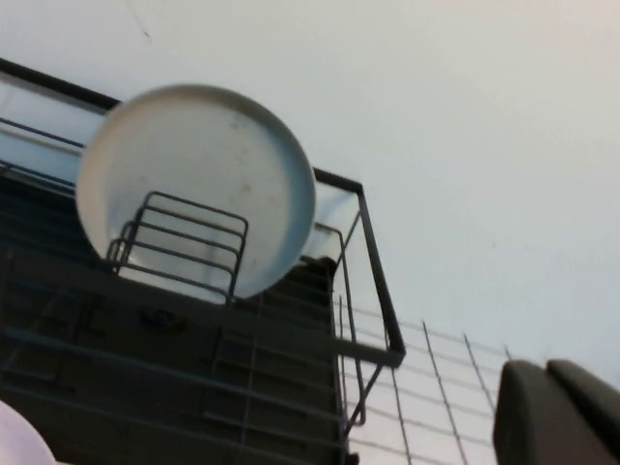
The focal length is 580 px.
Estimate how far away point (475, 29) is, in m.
0.45
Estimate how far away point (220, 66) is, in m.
0.49
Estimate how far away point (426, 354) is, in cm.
49.3
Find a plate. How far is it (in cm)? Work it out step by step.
Location: (201, 144)
Edges: (81, 157), (312, 221)
Apparent span = sqrt((312 - 81)^2 + (221 - 157)^2) = 240 px
Physical span: about 17.1 cm
Distance = focal length * physical span / apparent span = 580 * 17.1 / 240 = 41.3 cm
